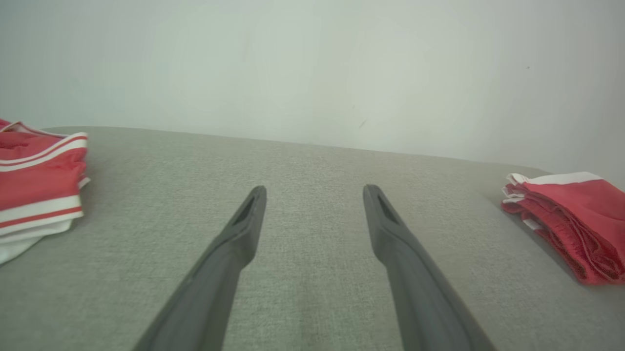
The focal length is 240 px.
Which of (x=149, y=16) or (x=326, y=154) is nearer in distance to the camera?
(x=326, y=154)

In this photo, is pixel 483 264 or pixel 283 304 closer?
pixel 283 304

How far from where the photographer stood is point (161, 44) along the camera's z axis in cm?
42.0

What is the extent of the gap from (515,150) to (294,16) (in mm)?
713

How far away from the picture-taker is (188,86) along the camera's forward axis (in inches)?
18.30

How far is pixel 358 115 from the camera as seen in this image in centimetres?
55.2

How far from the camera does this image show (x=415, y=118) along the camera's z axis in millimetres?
578

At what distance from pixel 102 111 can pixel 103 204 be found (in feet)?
1.30

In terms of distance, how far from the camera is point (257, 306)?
0.495 feet

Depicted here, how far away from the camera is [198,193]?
0.23 m

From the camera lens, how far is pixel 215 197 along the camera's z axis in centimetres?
22.8

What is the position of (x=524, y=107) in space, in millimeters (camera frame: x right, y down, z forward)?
(565, -209, 603)

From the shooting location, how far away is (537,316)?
0.18 metres

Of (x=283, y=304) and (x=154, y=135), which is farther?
(x=154, y=135)

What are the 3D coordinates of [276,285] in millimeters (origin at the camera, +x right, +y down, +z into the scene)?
(-25, 70, 163)

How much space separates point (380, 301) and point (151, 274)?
6.30 inches

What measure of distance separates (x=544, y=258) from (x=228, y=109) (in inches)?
21.79

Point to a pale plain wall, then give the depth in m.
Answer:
(313, 63), 0.478 m
